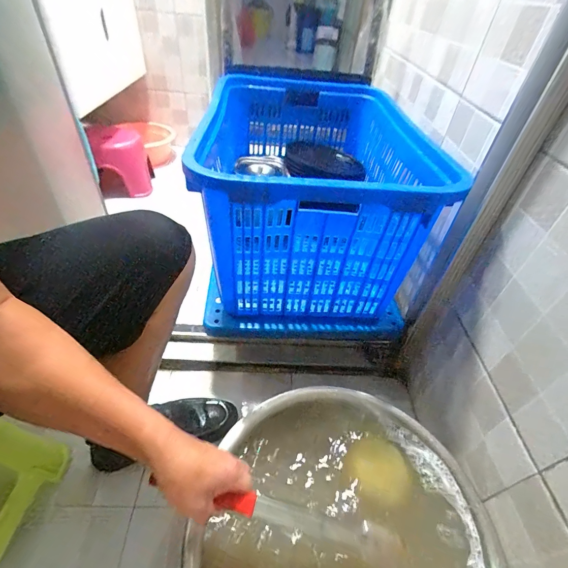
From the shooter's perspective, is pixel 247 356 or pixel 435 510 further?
pixel 247 356

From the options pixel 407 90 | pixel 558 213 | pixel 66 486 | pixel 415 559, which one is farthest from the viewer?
pixel 407 90

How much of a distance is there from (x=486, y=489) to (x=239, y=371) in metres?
0.552

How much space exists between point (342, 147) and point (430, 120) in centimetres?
27.3

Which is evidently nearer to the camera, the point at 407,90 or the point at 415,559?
the point at 415,559

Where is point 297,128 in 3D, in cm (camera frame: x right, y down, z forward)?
(4.4, -51.3, 105.9)

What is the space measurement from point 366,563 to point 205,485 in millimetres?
302

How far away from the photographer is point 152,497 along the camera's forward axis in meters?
0.636

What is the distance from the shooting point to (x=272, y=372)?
0.819m

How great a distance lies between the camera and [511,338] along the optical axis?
0.507 m

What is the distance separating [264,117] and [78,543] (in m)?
1.134

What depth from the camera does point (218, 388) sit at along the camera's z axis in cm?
82.6

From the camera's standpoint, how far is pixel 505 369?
516mm

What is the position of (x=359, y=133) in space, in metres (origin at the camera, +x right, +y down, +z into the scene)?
(0.240, -0.478, 1.024)

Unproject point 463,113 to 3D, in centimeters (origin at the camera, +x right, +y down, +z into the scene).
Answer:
(39.4, -37.7, 70.8)

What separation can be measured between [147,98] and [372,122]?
135.0 centimetres

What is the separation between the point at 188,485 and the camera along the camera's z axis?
0.347 m

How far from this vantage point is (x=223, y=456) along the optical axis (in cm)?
39.6

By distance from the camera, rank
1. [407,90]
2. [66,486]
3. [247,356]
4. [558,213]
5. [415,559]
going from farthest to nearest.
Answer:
[407,90]
[247,356]
[66,486]
[415,559]
[558,213]

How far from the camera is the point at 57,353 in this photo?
1.137ft

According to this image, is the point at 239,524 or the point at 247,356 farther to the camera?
the point at 247,356

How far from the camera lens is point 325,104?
3.271 ft

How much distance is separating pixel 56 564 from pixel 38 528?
6.9cm
